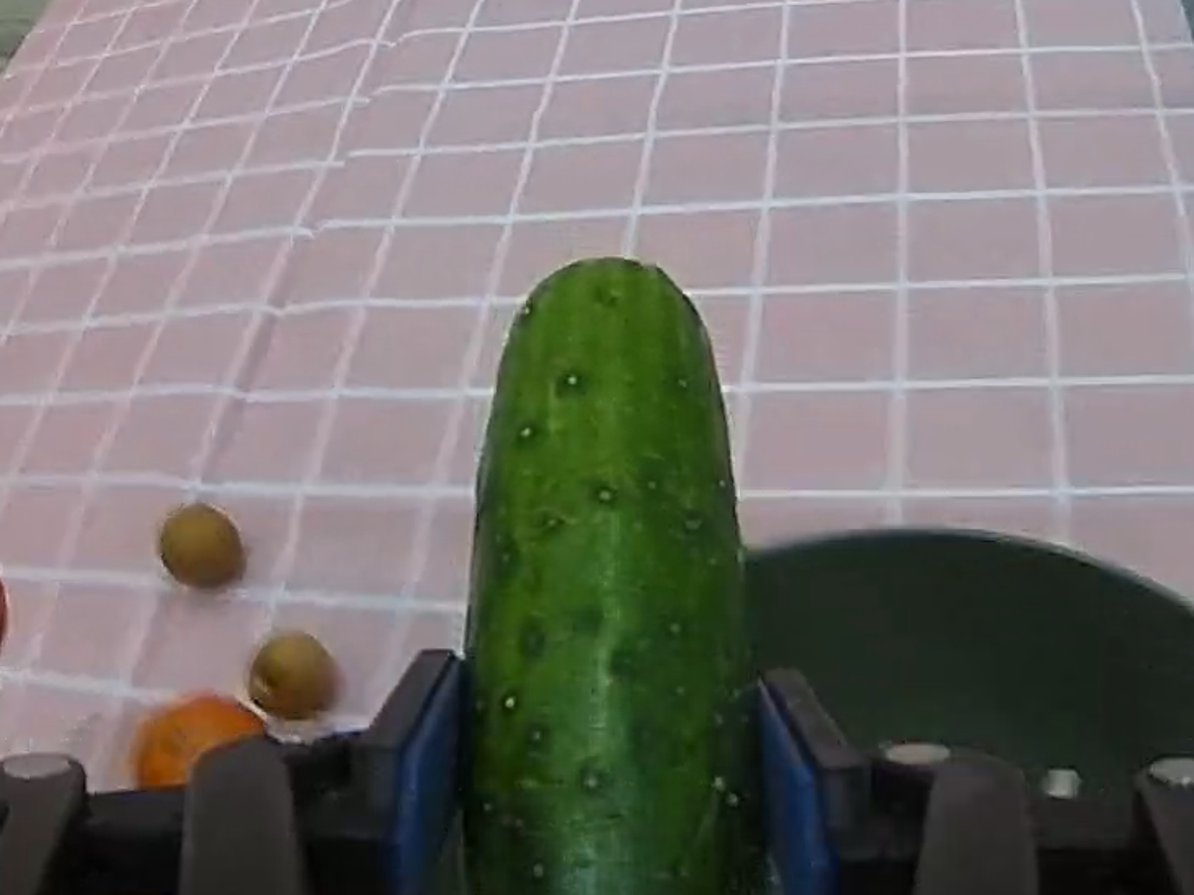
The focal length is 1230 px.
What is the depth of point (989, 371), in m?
0.35
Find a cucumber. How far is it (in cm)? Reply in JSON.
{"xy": [616, 845], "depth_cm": 11.6}
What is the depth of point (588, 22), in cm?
50.3
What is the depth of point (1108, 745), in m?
0.26
